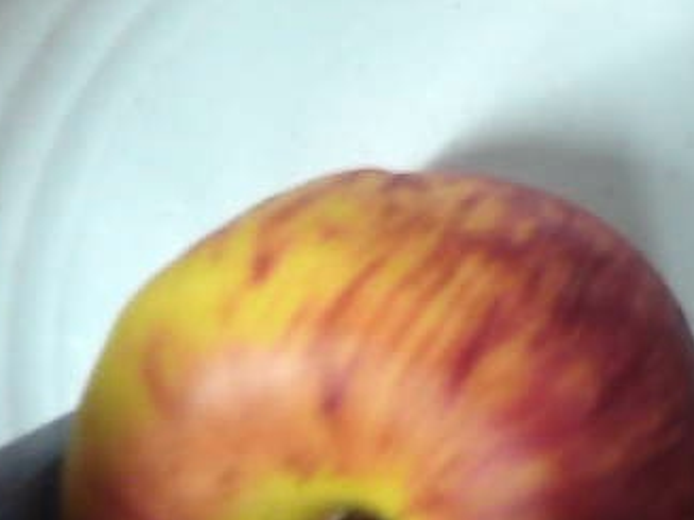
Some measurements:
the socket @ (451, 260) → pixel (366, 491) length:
Not in the image
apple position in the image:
(404, 451)
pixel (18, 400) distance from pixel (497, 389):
10.1 centimetres
